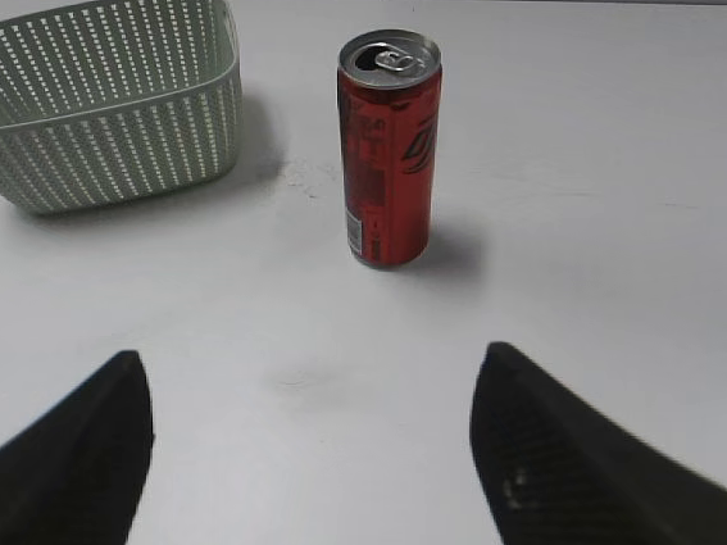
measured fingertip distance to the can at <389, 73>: 8.7 in
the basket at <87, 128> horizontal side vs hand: left
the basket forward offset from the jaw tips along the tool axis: 11.5 in
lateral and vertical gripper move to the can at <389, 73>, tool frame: right: 1.6 in, up: 1.2 in
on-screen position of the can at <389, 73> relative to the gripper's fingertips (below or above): above
